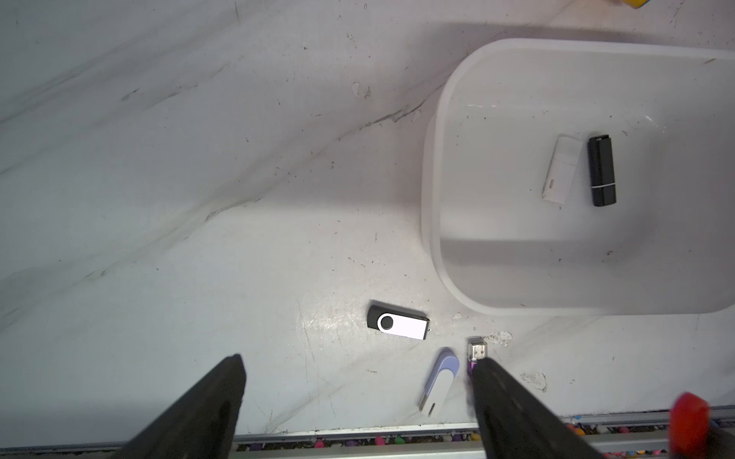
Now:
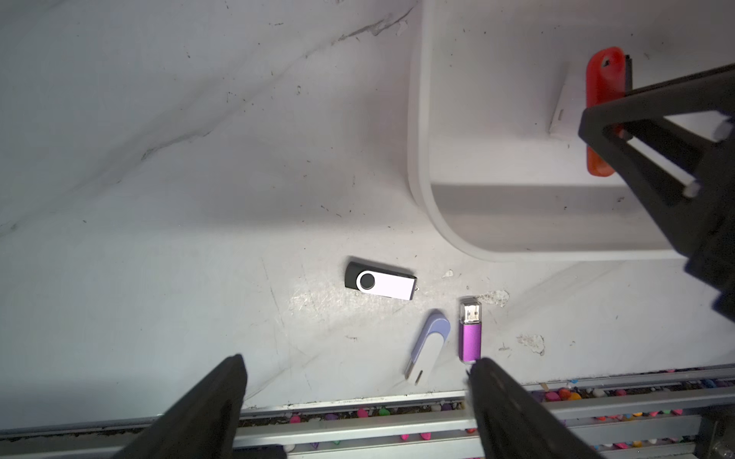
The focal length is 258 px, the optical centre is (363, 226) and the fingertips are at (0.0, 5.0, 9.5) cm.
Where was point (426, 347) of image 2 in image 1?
[438, 382]
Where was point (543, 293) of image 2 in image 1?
[543, 335]
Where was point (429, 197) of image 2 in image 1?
[438, 254]
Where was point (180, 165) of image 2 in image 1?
[235, 224]
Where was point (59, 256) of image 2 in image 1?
[134, 297]
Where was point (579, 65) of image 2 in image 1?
[566, 144]
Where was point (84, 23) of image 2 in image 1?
[171, 118]
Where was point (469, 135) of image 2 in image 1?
[474, 200]
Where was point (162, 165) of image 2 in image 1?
[222, 224]
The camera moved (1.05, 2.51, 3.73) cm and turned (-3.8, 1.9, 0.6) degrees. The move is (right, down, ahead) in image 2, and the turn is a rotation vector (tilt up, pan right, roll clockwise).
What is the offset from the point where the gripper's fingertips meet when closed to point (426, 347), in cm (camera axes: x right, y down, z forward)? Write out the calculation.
In image 1: (438, 382)
Lens distortion: small, but non-square pixels can throw off triangulation
Depth by eye ≈ 21.1 cm
Right of the camera ≈ 5.2 cm
Down from the camera ≈ 9.3 cm
Offset = (right, down, depth) - fingertips = (5.2, 9.3, 21.1) - (0.0, 5.0, 9.5) = (5.2, 4.3, 11.6) cm
Is that point where the fingertips would close? no
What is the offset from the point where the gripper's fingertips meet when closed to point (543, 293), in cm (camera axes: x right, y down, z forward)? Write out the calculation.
In image 1: (543, 335)
Lens distortion: small, but non-square pixels can throw off triangulation
Depth by eye ≈ 22.0 cm
Right of the camera ≈ 15.4 cm
Down from the camera ≈ 5.4 cm
Offset = (right, down, depth) - fingertips = (15.4, 5.4, 22.0) - (0.0, 5.0, 9.5) = (15.4, 0.4, 12.5) cm
Is that point where the fingertips would close? no
